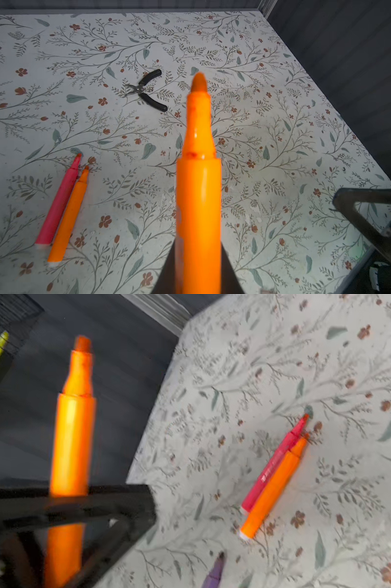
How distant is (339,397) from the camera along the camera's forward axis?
382mm

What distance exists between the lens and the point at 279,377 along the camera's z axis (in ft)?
1.598

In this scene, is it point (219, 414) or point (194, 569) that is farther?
point (219, 414)

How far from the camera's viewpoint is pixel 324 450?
0.369m

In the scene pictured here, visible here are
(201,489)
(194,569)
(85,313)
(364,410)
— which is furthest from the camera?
(85,313)

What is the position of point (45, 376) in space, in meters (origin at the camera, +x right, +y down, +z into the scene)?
(-0.277, -0.117, 0.760)

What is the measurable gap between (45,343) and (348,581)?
2.242ft

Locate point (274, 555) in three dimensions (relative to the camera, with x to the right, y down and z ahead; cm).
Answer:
(7.8, 10.3, 37.3)

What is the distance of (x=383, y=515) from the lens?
291 millimetres

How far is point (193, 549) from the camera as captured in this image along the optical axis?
0.486 metres

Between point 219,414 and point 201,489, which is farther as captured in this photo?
point 219,414

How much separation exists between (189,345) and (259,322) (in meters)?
0.234

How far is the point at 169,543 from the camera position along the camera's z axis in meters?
0.540

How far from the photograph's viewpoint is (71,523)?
0.597 ft

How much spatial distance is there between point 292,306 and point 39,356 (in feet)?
1.602

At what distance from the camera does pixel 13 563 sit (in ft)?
0.589

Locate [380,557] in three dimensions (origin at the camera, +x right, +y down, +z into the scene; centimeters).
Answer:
(14.1, 8.2, 28.1)

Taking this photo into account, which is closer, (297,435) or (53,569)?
(53,569)

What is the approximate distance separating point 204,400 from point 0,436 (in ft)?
1.175

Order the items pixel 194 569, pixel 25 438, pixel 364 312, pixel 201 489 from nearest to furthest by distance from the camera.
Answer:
pixel 364 312 → pixel 194 569 → pixel 201 489 → pixel 25 438

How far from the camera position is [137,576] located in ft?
1.873

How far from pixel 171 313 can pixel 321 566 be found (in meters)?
0.722

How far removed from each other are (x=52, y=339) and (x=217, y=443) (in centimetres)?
43.1
